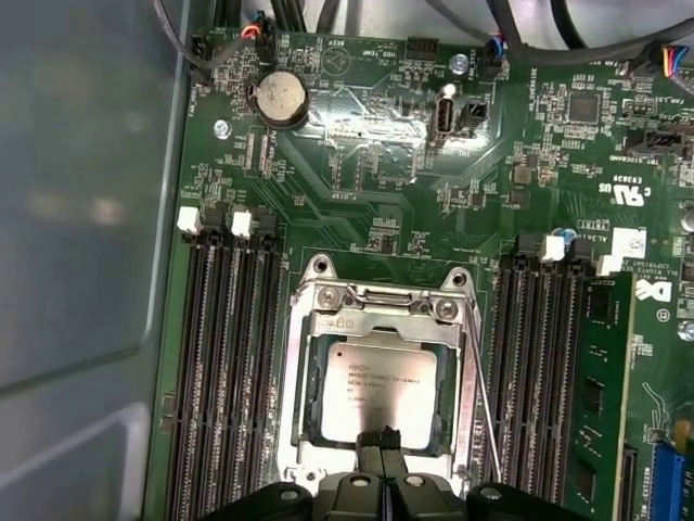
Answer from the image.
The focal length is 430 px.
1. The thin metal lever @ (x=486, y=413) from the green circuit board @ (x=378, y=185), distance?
approx. 0.100 metres
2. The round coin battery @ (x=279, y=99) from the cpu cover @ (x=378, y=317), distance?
approx. 0.095 metres
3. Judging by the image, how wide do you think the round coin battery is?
approx. 0.022 metres
